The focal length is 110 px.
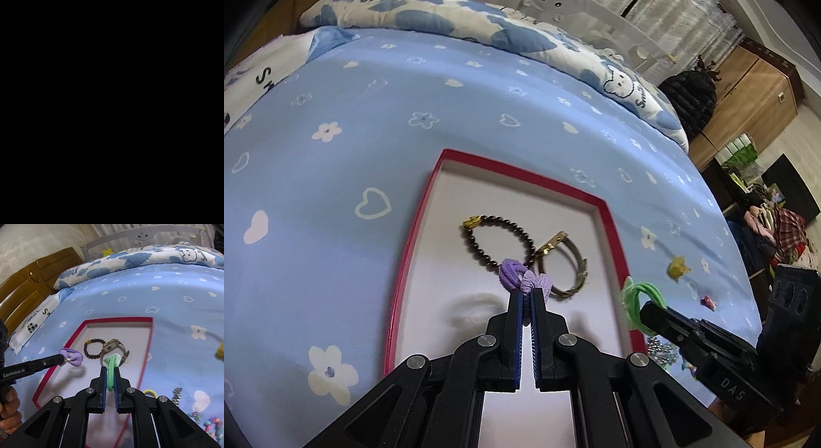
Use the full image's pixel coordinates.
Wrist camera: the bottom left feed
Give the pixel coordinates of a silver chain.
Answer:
(177,395)

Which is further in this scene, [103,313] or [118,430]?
[103,313]

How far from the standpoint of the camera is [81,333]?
31.7 cm

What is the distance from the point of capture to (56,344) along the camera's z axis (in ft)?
1.128

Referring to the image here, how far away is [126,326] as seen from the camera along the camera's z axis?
0.275 meters

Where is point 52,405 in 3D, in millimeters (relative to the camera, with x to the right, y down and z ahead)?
(-38, 45, 50)

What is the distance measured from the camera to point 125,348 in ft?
0.750

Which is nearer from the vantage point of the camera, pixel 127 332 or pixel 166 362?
pixel 166 362

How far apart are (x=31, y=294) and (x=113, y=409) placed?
1.190 metres

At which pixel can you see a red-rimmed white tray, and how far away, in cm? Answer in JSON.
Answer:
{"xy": [150, 334], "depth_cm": 22.1}

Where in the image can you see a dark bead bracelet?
(93, 349)

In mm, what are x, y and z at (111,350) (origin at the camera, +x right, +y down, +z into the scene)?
(-1, 33, 237)

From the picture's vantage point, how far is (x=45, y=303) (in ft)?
2.521

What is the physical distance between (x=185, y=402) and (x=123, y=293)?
1.392 feet

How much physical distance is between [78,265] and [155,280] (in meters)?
1.035

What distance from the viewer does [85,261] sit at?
137.7 cm

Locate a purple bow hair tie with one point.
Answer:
(72, 357)

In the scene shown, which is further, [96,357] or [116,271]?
[116,271]

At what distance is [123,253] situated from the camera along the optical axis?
2.675ft

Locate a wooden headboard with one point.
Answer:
[20,293]

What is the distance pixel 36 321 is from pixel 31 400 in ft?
1.827

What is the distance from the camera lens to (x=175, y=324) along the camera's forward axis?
0.219 m

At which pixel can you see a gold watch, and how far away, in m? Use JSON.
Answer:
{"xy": [112, 345], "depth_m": 0.231}
